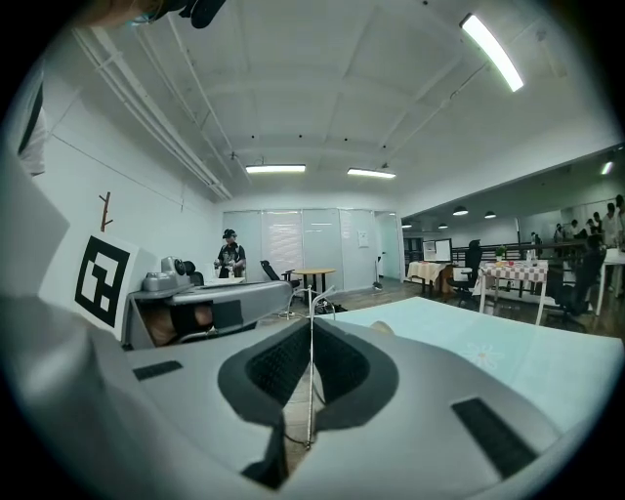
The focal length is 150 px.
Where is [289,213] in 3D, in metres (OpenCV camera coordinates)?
(-0.590, -0.904, 3.741)

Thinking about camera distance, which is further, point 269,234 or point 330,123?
point 269,234

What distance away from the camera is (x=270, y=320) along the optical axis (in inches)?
86.93

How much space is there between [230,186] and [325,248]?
3.097m

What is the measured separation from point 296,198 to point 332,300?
8.953 ft

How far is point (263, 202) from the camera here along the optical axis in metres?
3.654

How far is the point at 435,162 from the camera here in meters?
2.696

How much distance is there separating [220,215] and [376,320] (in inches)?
161.37

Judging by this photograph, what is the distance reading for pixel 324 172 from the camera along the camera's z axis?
3976 millimetres

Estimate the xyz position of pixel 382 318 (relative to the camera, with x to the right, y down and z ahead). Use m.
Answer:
(0.349, 0.353, 0.652)

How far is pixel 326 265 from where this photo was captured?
3770mm

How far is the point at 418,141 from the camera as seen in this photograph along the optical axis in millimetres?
2594

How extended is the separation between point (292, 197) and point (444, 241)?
3576 mm

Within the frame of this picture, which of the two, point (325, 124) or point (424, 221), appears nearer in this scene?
point (325, 124)

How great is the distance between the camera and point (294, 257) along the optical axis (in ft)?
12.066

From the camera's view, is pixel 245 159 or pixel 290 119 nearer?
pixel 290 119

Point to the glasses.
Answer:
(311, 361)

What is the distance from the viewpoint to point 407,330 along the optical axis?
50.3cm
